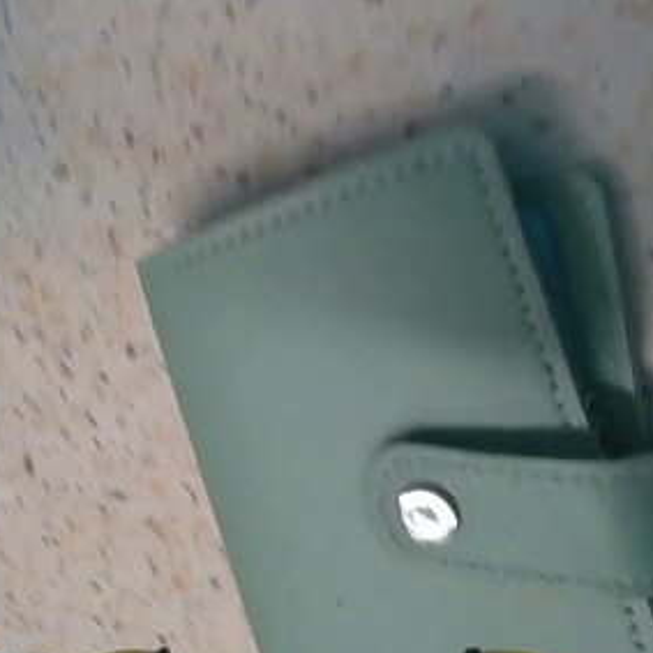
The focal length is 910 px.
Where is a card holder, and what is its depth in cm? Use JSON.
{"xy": [441, 464], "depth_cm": 13.7}
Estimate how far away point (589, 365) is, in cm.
13.3
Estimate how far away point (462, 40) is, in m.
0.137
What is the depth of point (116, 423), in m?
0.198
